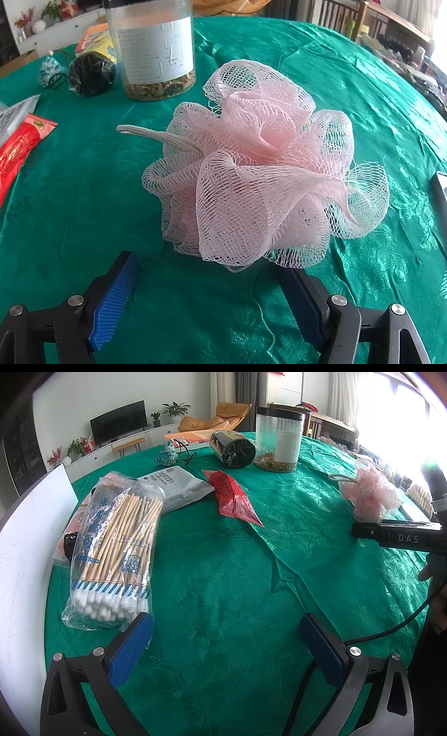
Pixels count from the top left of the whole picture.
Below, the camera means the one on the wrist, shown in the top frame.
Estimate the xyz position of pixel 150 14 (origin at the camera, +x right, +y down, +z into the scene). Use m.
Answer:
(-0.056, -0.139, 0.142)

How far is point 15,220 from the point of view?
4.77 inches

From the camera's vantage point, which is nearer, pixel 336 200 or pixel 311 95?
pixel 336 200

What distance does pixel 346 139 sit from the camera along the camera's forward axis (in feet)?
0.300

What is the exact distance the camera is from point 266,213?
0.253 ft

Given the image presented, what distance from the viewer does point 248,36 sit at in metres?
0.354

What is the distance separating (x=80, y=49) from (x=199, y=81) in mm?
276

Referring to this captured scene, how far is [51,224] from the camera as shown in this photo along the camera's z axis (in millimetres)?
123

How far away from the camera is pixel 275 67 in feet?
0.872

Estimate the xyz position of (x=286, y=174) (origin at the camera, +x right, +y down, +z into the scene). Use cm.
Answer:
(2.2, -0.3, 7.7)

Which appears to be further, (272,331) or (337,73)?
(337,73)

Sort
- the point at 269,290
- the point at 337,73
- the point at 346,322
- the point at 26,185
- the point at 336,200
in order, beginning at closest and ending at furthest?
1. the point at 346,322
2. the point at 336,200
3. the point at 269,290
4. the point at 26,185
5. the point at 337,73

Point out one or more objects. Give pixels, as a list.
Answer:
- pink loofah (262,169)

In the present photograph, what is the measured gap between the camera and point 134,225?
12.8cm

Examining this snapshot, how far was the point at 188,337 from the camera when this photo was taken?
9.2 cm

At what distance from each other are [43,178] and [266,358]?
20.6 centimetres

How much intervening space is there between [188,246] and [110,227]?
0.055 m

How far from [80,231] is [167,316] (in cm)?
7.8
